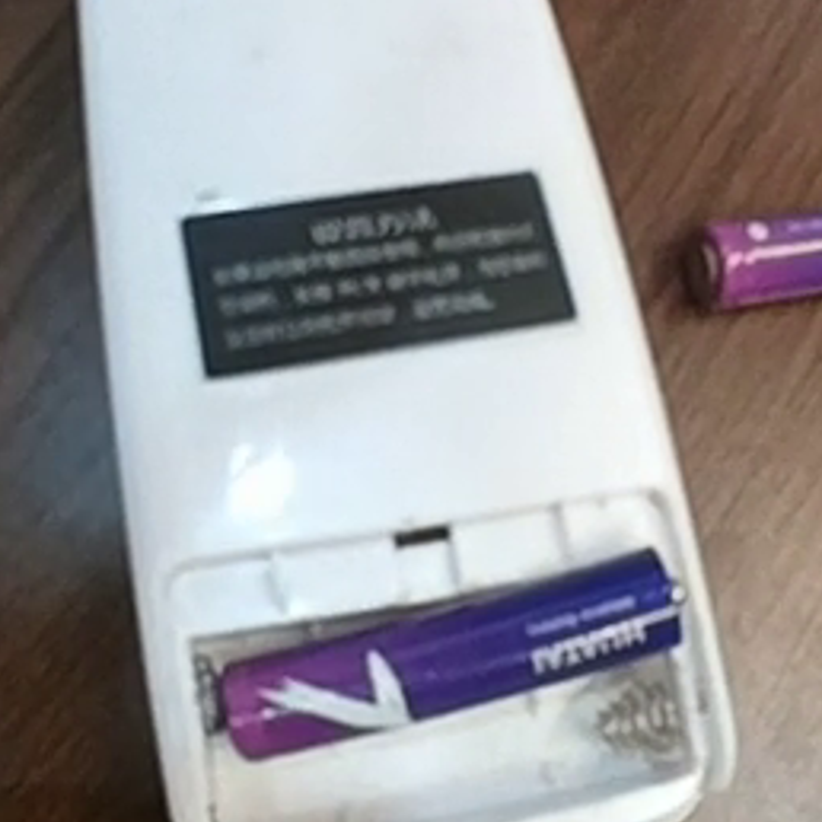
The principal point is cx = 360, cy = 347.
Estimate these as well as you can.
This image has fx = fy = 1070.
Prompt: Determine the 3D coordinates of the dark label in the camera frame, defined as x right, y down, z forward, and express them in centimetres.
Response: -0.4, -0.6, 10.2

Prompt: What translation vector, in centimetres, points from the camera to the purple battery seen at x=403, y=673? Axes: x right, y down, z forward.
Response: 0.4, 2.9, 9.3

